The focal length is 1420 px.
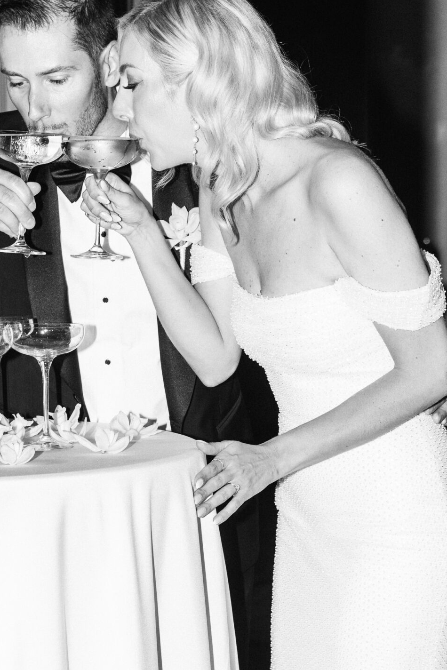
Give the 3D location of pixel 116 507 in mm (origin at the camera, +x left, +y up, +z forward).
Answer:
(143, -231, 1896)

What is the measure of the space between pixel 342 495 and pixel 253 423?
331cm

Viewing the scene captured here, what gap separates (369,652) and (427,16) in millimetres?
3073

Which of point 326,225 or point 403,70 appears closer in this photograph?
point 326,225

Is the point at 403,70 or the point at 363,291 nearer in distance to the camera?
the point at 363,291

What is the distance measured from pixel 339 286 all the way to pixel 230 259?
34 centimetres

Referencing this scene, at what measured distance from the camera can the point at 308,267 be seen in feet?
7.45

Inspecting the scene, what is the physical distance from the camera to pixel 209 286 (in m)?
2.55

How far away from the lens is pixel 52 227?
2.83 m

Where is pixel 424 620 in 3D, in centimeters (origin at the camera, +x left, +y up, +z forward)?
(-32, -45, 223)

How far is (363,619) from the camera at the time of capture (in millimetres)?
2234

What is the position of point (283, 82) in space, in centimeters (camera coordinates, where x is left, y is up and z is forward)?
(-10, 41, 234)

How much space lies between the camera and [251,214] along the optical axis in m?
2.39

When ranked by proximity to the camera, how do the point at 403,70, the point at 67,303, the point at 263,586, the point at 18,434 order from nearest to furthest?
the point at 18,434
the point at 67,303
the point at 403,70
the point at 263,586

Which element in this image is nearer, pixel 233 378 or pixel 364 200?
pixel 364 200

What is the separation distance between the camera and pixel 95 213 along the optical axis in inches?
92.3

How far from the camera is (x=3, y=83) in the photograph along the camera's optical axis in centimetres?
537

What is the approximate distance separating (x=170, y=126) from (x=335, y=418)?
1.77 ft

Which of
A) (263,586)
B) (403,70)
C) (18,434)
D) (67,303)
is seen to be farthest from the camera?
(263,586)

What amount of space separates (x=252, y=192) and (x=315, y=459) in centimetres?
48

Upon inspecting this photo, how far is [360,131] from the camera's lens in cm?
499

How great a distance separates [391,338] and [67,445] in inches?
20.4

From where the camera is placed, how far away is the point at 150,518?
1.95 m
